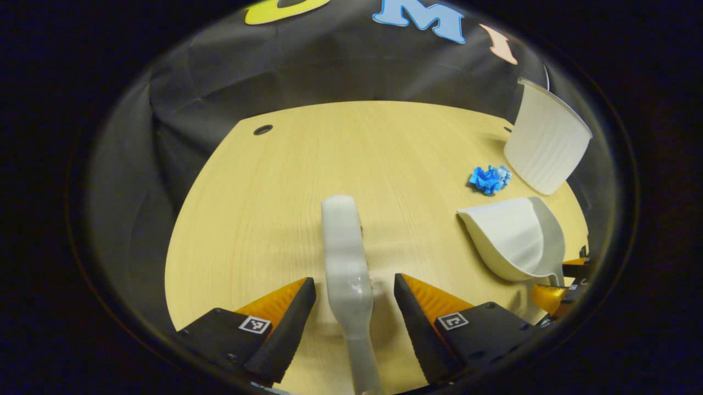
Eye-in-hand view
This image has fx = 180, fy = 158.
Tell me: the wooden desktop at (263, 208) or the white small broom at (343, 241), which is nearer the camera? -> white small broom
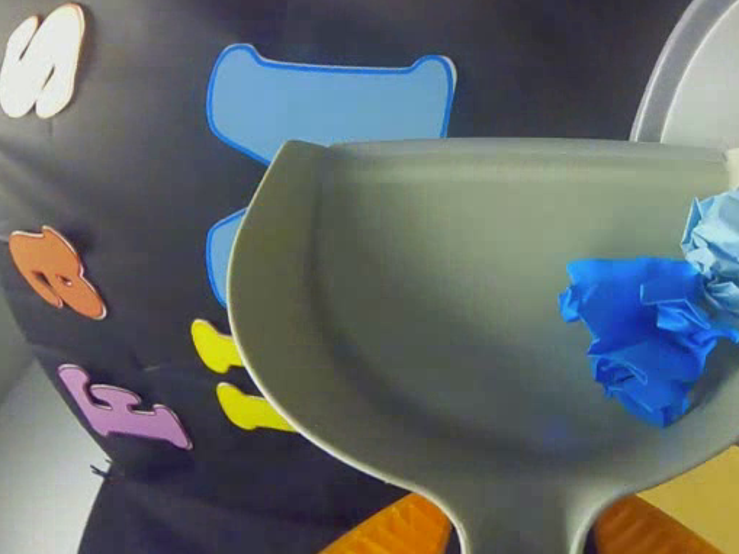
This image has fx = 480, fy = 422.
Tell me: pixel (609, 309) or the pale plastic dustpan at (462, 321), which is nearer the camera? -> pixel (609, 309)
